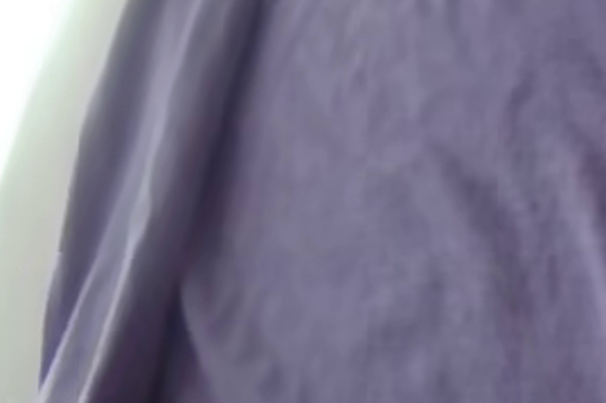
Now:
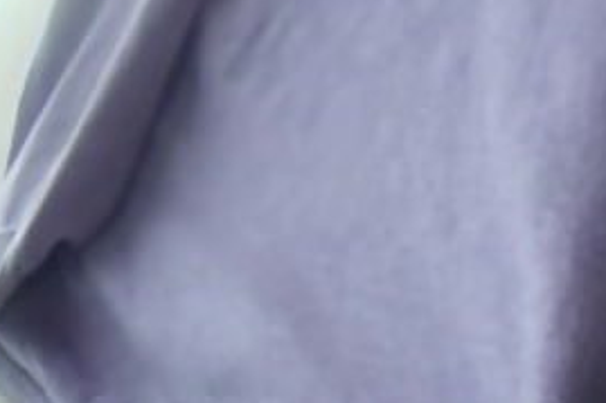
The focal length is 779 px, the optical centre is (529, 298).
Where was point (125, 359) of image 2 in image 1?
out of view
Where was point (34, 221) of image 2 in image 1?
out of view
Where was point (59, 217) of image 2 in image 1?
out of view
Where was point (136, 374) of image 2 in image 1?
out of view
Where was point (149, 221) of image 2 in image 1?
out of view
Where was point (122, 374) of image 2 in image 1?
out of view
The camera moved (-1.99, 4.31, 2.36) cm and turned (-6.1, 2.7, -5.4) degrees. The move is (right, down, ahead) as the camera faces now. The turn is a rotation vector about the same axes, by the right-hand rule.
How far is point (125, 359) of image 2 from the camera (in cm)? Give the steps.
Same point in image 1: out of view, so can't triangulate
Depth: about 22.8 cm
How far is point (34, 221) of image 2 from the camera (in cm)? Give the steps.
Same point in image 1: out of view, so can't triangulate
Depth: about 23.6 cm
